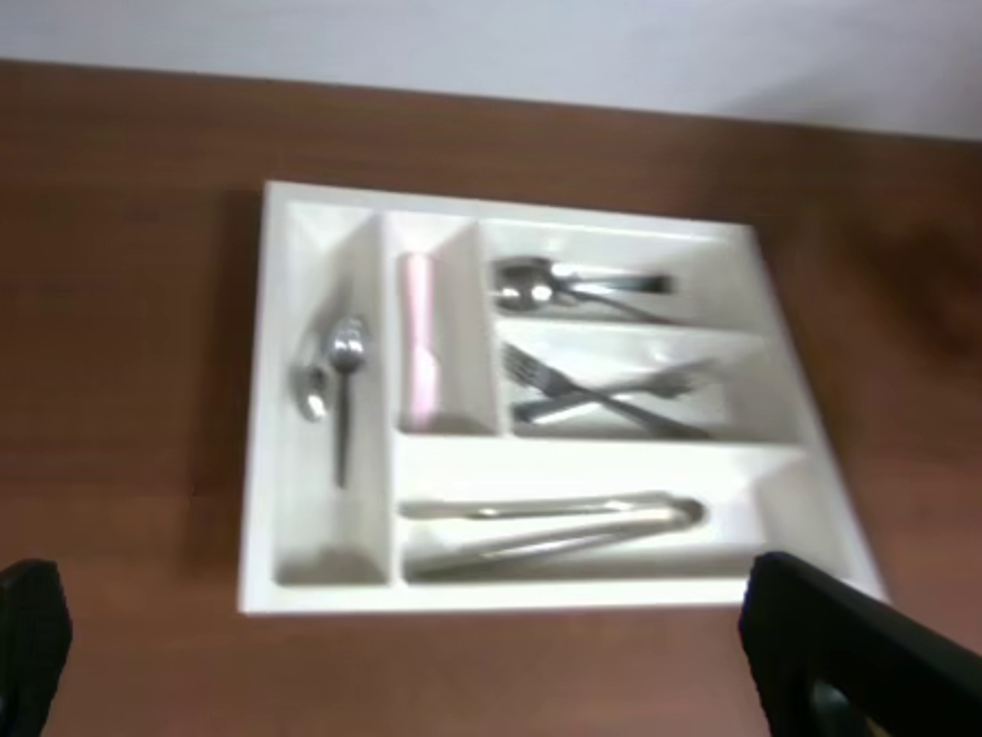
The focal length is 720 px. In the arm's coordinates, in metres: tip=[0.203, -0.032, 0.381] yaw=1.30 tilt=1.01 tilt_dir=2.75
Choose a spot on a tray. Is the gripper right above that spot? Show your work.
Tray: at (541, 590)
Where the gripper would land: (283, 730)
Offset right in the picture ≈ 0.153 m
Offset up in the picture ≈ 0.080 m
Picture right, in the arm's axes = (cos(yaw), sin(yaw)) = (cos(1.30), sin(1.30)) = (0.267, 0.964)
Picture up, in the arm's axes = (-sin(yaw), cos(yaw)) = (-0.964, 0.267)
Move = offset right × picture right + offset up × picture up = 0.153 × (0.267, 0.964) + 0.080 × (-0.964, 0.267) = (-0.036, 0.169) m
Goal = tip + move = (0.203, -0.032) + (-0.036, 0.169) = (0.167, 0.137) m
Distance to move = √((-0.036)² + 0.169²) = 0.173 m
Lined up (within 0.02 m)? 0.173 ≥ 0.02, so no
